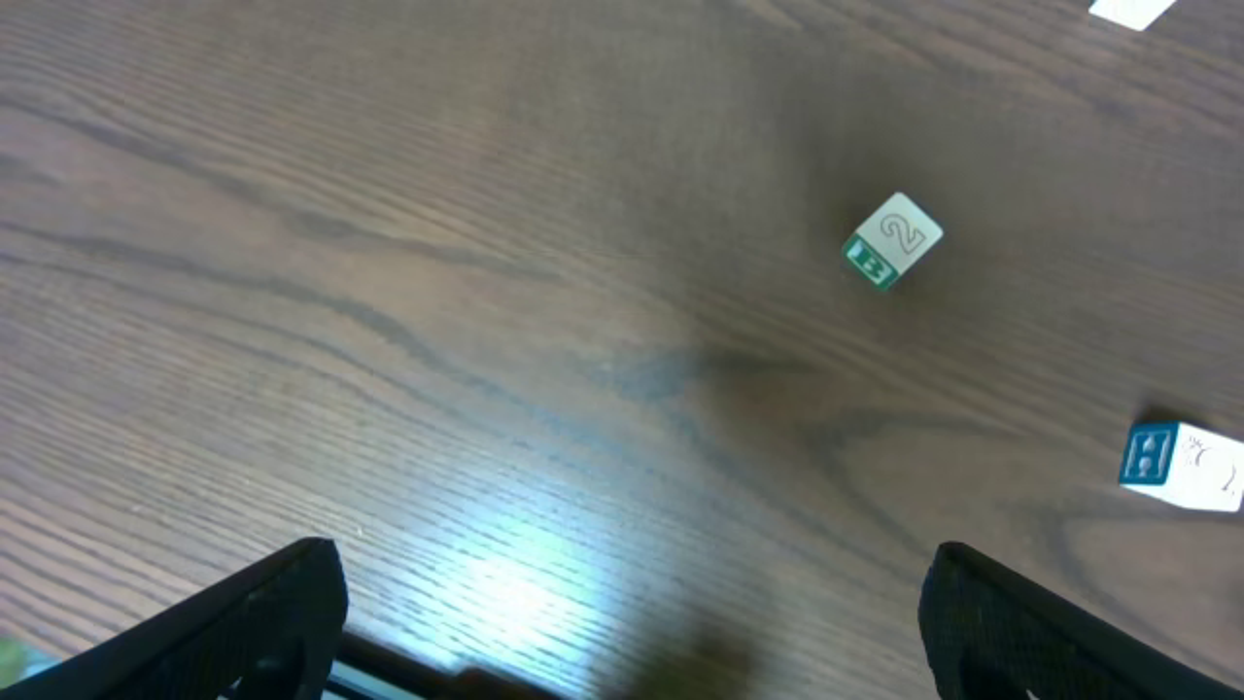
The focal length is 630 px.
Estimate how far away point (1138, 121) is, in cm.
33.0
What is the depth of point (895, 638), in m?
0.29
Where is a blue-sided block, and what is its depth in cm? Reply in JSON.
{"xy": [1151, 438], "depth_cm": 28.7}
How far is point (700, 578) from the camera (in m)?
0.30
